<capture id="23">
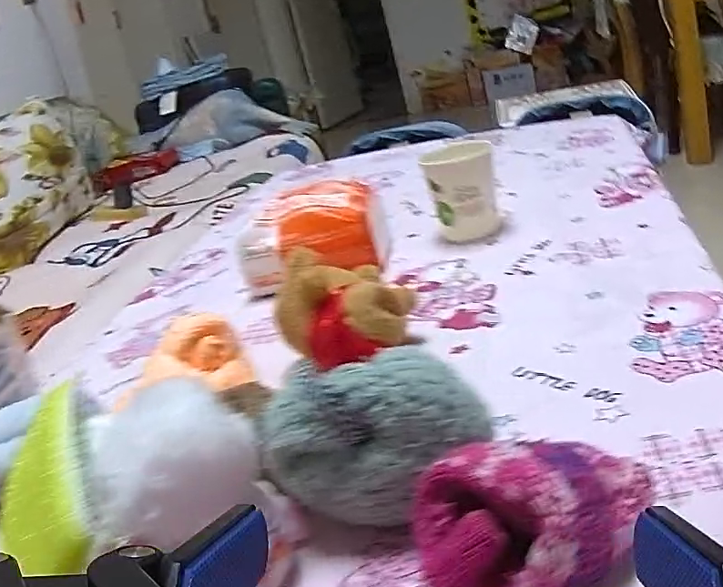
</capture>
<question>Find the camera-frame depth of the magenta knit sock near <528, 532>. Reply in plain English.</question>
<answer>From the lens, the magenta knit sock near <528, 532> is about 20.5 cm away.</answer>
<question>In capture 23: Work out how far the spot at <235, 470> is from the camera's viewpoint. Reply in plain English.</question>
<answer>The spot at <235, 470> has a depth from the camera of 24.1 cm.</answer>
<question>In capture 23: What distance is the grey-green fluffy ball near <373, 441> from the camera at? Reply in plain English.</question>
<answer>Seen from the camera, the grey-green fluffy ball near <373, 441> lies at a depth of 25.6 cm.</answer>
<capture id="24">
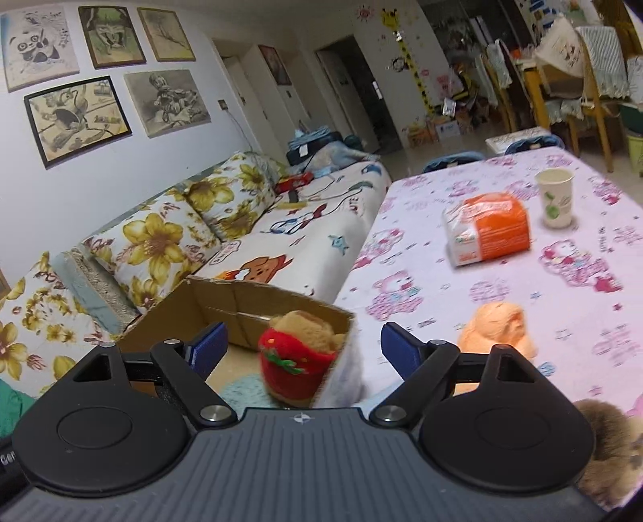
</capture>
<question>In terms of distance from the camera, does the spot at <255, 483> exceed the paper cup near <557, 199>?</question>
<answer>no</answer>
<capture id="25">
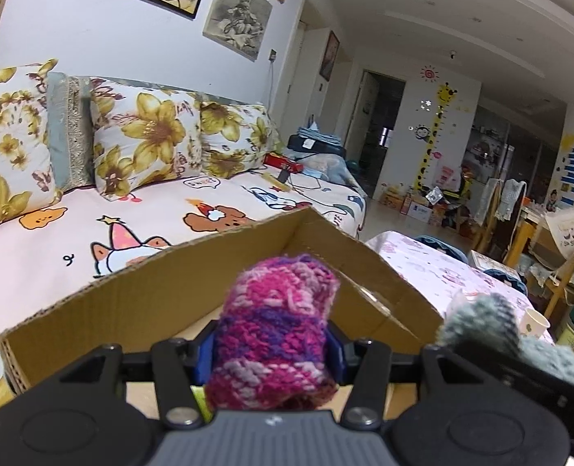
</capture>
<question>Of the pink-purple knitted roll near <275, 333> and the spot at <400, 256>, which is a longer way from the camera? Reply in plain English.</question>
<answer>Of the two, the pink-purple knitted roll near <275, 333> and the spot at <400, 256>, the farther is the spot at <400, 256>.</answer>
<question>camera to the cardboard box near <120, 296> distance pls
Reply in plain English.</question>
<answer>In this image, the depth of the cardboard box near <120, 296> is roughly 12.7 cm.</answer>
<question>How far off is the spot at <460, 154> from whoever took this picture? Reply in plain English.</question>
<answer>The distance from the camera to the spot at <460, 154> is 331.7 cm.</answer>
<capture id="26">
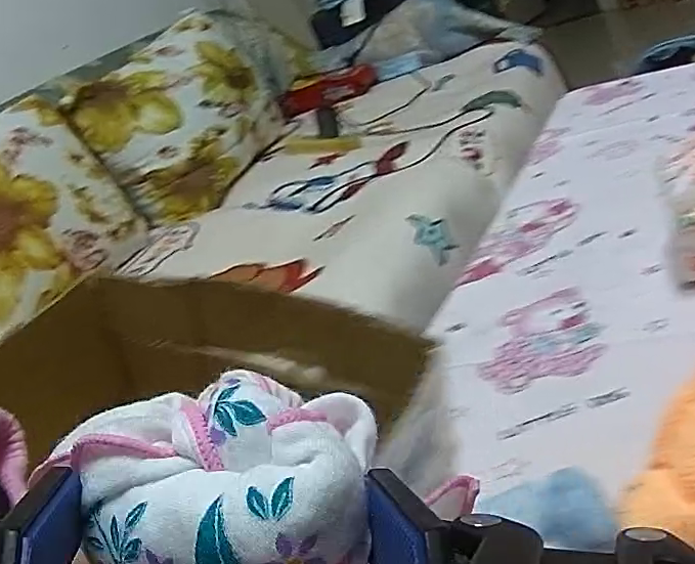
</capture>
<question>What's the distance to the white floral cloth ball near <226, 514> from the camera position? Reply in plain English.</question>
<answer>The white floral cloth ball near <226, 514> lies at roughly 11.5 cm from the camera.</answer>
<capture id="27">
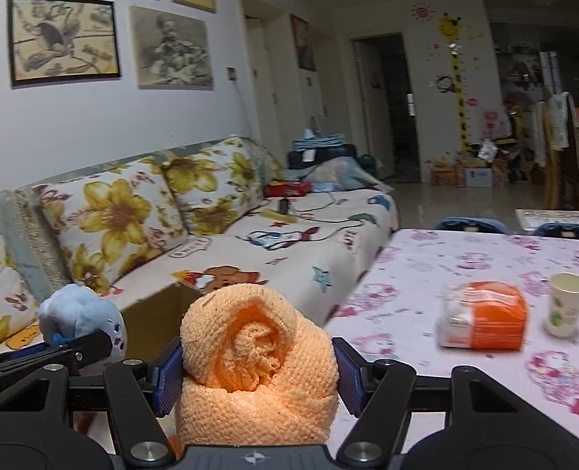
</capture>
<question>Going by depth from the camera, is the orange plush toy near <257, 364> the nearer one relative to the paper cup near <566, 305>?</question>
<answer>yes</answer>
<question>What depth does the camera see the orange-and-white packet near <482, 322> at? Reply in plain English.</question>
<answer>In camera coordinates, the orange-and-white packet near <482, 322> has a depth of 31.8 cm.</answer>
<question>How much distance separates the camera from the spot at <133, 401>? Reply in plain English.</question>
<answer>In camera coordinates, the spot at <133, 401> has a depth of 6.9 cm.</answer>
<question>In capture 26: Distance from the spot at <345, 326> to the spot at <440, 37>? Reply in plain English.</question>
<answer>The spot at <440, 37> and the spot at <345, 326> sit about 152.5 cm from each other.</answer>
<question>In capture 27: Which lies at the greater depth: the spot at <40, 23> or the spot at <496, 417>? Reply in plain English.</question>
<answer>Comparing the spot at <496, 417> and the spot at <40, 23>, the more distant object is the spot at <40, 23>.</answer>
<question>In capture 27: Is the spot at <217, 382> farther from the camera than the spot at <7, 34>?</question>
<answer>no</answer>
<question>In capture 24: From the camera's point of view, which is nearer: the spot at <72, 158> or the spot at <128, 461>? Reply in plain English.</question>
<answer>Between the spot at <128, 461> and the spot at <72, 158>, the nearer to the camera turns out to be the spot at <128, 461>.</answer>
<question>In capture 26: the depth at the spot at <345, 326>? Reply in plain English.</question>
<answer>The distance between the lens and the spot at <345, 326> is 28.1 cm.</answer>
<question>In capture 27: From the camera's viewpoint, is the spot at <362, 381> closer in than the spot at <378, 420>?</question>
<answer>no</answer>
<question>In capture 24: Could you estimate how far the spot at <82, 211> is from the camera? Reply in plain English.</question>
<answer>The distance from the camera to the spot at <82, 211> is 97.5 cm.</answer>
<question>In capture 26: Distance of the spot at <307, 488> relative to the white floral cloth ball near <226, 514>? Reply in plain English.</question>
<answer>Measured in 3D, the distance from the white floral cloth ball near <226, 514> to the spot at <307, 488> is 1.3 cm.</answer>
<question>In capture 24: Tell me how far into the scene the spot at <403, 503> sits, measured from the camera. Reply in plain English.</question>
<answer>The spot at <403, 503> lies at roughly 3.7 cm from the camera.</answer>
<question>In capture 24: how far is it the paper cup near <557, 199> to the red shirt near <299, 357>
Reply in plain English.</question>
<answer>In the real scene, the paper cup near <557, 199> and the red shirt near <299, 357> are separated by 38.3 cm, point to point.</answer>
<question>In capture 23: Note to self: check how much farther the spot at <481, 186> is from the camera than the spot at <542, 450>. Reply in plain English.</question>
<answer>Subtracting the depth of the spot at <542, 450> from that of the spot at <481, 186> gives 35.4 cm.</answer>
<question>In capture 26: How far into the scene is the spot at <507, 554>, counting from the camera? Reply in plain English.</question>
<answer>The photo places the spot at <507, 554> at a depth of 9.2 cm.</answer>
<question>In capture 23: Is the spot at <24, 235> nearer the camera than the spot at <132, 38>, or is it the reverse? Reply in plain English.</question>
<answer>Of the spot at <24, 235> and the spot at <132, 38>, the shallower in depth is the spot at <24, 235>.</answer>
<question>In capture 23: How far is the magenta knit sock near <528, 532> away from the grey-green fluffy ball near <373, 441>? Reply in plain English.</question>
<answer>The real-world distance between the magenta knit sock near <528, 532> and the grey-green fluffy ball near <373, 441> is approximately 7.3 cm.</answer>
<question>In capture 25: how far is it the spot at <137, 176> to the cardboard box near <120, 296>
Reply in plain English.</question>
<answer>From the spot at <137, 176> to the cardboard box near <120, 296> it is 76.0 cm.</answer>
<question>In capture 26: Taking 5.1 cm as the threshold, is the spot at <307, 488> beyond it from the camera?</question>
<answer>yes</answer>
